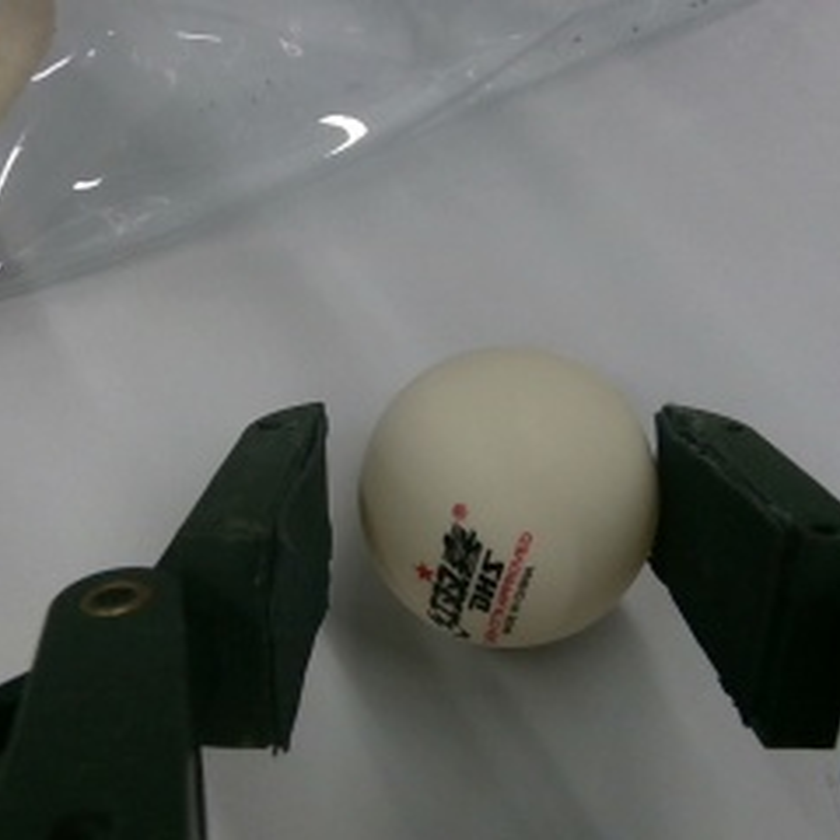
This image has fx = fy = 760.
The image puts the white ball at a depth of 0.076 m.
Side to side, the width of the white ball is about 0.033 m.
